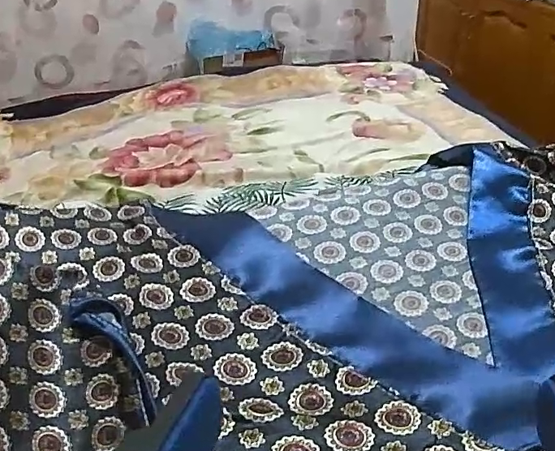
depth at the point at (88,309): 20 centimeters
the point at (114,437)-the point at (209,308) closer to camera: the point at (114,437)
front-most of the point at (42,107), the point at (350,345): the point at (350,345)
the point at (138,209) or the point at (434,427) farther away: the point at (138,209)
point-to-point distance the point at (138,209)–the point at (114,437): 14 centimeters
